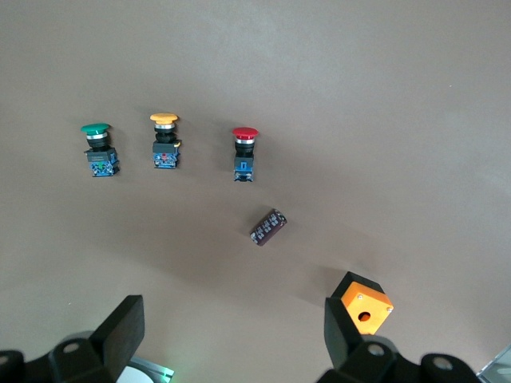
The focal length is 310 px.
Vertical direction from the tool axis to the green cap in wrist view: up
required lateral move for the green cap: left
